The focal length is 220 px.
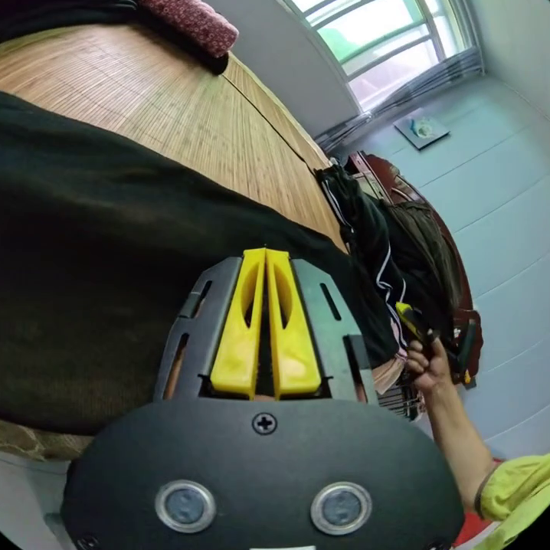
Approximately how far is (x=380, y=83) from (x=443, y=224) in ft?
6.152

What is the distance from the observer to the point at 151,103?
0.187m

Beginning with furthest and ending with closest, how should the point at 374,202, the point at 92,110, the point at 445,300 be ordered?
the point at 374,202 → the point at 445,300 → the point at 92,110

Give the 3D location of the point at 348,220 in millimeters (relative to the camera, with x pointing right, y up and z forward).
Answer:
(299, 217, 833)

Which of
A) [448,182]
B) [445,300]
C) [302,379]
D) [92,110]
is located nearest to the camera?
[302,379]

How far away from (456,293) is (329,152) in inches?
88.25

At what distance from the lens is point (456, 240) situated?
1.447 m

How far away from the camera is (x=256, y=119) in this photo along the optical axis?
20.43 inches

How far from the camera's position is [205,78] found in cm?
35.8

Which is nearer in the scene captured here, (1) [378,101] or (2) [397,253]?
(2) [397,253]

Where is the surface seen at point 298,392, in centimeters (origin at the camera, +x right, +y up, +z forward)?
(0.8, -3.8, 6.5)

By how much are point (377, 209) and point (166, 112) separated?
2.837 ft

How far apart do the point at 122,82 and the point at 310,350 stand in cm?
33.5

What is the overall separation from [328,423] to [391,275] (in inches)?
32.31

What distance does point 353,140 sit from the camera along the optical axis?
2314 mm

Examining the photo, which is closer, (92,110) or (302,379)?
(302,379)

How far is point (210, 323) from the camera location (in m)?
0.079

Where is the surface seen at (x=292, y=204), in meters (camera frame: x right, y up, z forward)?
(0.037, 0.145, 0.435)

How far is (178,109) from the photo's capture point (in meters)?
0.230

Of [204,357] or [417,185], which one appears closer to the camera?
[204,357]

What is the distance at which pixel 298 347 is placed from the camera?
0.246 feet

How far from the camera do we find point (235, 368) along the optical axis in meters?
0.067

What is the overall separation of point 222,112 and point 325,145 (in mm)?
2413
